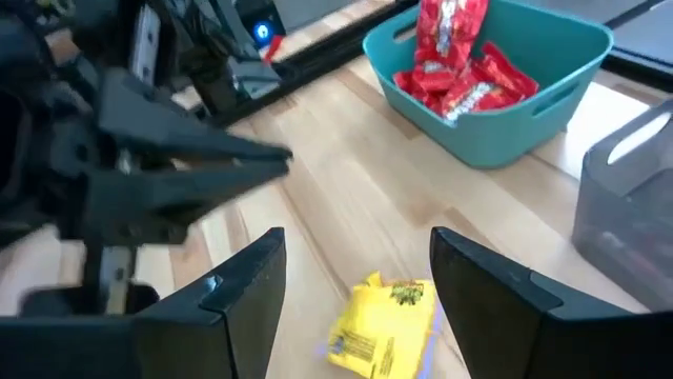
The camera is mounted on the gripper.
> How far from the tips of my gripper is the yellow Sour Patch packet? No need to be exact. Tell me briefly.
approx 6 inches
